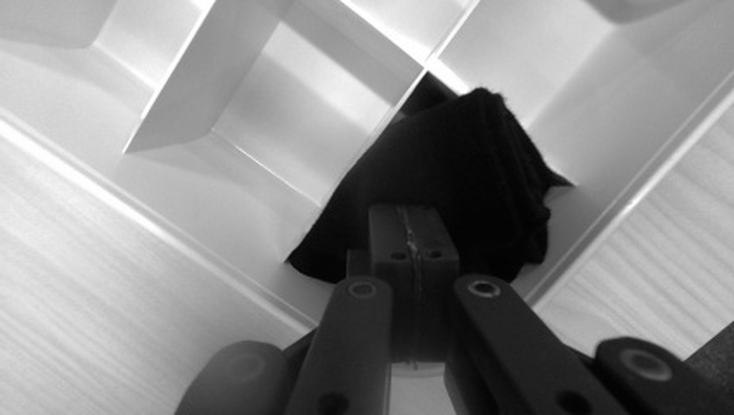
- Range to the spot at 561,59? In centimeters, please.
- 15.9 centimeters
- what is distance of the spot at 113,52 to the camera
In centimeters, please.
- 16.3 centimeters
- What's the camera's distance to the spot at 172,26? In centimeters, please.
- 16.0 centimeters
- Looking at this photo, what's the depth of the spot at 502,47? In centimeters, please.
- 15.8 centimeters
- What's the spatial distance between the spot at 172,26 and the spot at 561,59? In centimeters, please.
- 16.7 centimeters
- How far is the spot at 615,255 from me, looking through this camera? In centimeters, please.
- 18.1 centimeters
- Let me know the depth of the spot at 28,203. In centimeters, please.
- 18.0 centimeters
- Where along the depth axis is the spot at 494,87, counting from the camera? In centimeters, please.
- 16.2 centimeters
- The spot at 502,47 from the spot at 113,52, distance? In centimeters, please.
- 16.9 centimeters
